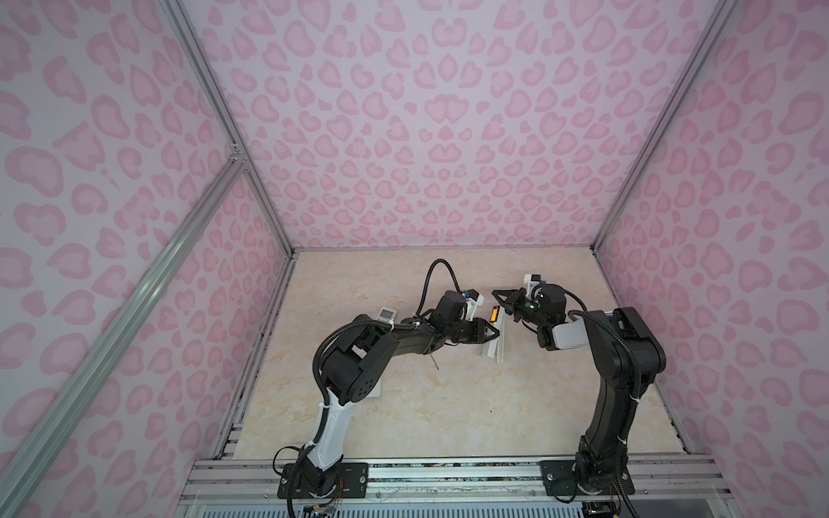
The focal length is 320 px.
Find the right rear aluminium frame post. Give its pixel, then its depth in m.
(713, 29), 0.727 m
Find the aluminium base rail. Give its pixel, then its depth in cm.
(692, 478), 76.4 cm
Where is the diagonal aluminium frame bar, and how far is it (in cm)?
(104, 347), 53.5 cm
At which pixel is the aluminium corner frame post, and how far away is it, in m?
(181, 27), 0.704 m
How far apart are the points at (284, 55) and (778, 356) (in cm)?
126.4
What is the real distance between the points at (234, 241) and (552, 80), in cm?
98.3
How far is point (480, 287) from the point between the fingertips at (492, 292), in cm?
12.6
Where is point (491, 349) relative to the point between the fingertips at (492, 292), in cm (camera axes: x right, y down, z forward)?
-2.4, 15.3, -10.0
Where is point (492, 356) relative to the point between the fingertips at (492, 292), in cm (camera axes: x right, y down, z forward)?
-2.0, 17.2, -10.4
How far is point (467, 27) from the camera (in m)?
0.756
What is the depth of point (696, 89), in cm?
80.9
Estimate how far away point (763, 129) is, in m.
0.669
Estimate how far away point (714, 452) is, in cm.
77.7
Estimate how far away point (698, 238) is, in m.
0.834
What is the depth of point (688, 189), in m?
0.849
